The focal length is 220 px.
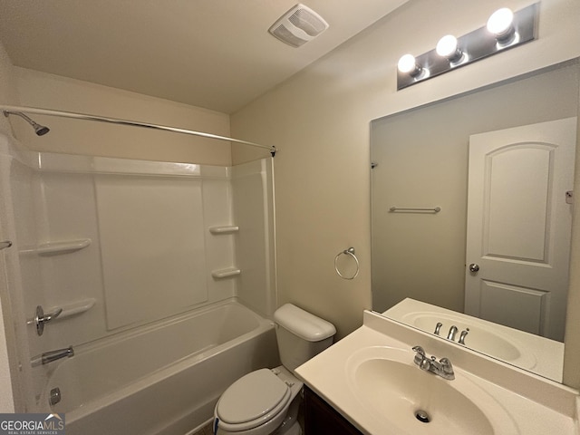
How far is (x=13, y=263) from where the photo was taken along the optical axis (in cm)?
99

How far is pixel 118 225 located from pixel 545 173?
2.39 meters

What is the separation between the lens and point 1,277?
2.74ft

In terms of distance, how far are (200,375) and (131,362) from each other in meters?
0.75

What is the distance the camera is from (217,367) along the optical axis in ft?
4.89

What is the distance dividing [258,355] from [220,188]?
60.2 inches

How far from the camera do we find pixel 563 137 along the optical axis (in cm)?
69

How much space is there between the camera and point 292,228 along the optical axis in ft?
5.49

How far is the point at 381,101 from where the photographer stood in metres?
1.09

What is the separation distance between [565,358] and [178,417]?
1.85m

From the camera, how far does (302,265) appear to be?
1611 mm

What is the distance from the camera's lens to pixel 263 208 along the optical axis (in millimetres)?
1878

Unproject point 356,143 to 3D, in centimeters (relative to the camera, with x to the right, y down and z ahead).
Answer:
(36, -40, 121)

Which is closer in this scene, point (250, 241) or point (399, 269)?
point (399, 269)

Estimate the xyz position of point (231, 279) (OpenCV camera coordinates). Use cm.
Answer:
(-62, 66, 235)

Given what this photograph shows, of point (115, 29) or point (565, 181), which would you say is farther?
point (115, 29)

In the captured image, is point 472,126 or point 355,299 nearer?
point 472,126

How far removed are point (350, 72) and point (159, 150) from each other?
164cm

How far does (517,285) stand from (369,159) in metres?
0.77

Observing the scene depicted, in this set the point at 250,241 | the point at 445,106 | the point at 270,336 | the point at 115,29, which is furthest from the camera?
the point at 250,241

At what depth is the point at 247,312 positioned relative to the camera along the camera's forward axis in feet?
6.89

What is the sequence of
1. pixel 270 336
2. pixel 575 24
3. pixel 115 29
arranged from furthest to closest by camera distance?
1. pixel 270 336
2. pixel 115 29
3. pixel 575 24

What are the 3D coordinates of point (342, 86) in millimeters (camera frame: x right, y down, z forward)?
(296, -744, 1259)
